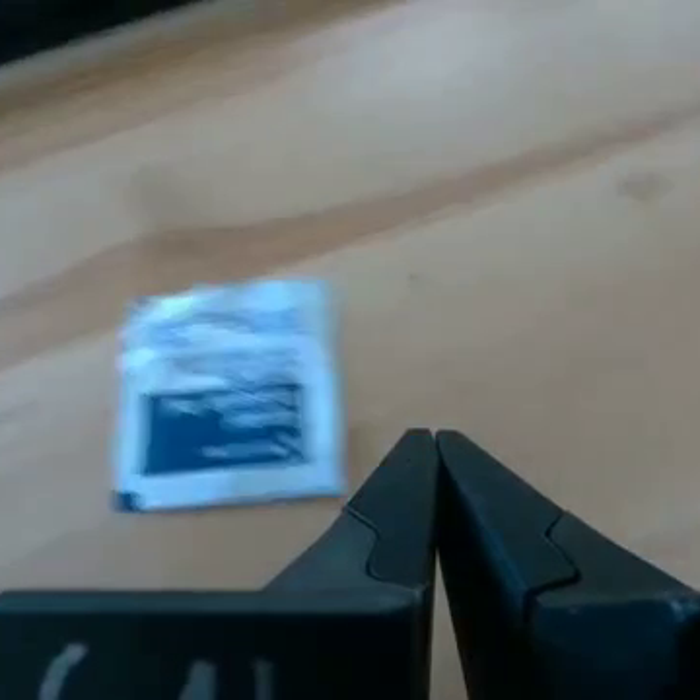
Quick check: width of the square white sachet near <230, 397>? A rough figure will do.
5 cm wide.

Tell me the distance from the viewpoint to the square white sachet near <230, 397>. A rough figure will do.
14 cm.

